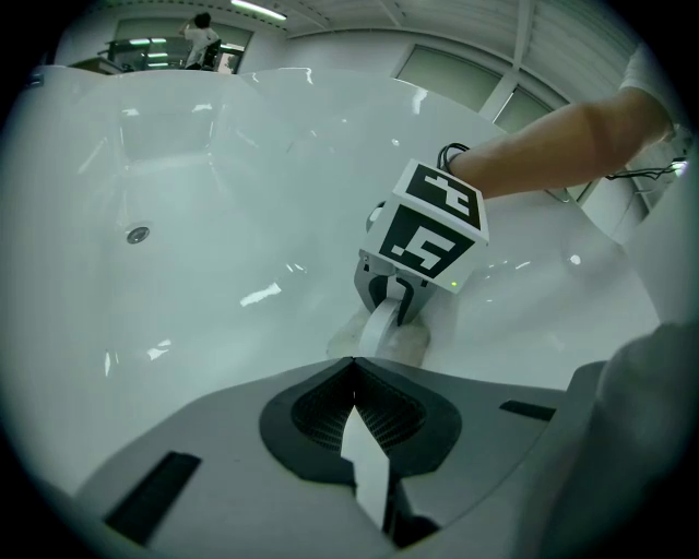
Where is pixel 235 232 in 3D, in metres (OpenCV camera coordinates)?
(-0.302, -0.125, 0.380)

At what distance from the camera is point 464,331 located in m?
0.222

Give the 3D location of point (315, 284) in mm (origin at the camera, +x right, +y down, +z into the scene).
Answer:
(-75, 12, 357)

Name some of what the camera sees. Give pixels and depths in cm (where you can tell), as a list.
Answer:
- round drain (137, 233)
- cloth (403, 346): 22.4 cm

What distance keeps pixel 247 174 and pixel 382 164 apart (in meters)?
0.435

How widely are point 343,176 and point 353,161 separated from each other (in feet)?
0.108

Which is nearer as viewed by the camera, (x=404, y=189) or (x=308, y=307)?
(x=404, y=189)

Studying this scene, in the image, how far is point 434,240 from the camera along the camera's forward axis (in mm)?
100

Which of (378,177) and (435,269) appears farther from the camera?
(378,177)

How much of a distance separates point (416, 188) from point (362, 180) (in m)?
0.207

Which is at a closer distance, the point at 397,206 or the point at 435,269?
the point at 397,206

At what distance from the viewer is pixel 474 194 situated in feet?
0.321

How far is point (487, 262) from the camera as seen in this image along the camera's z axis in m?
0.199

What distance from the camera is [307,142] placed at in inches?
11.42

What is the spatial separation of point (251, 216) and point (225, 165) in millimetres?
323

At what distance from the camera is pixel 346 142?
0.253 meters

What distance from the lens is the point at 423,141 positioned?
0.638 feet

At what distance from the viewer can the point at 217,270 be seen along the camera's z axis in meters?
0.305
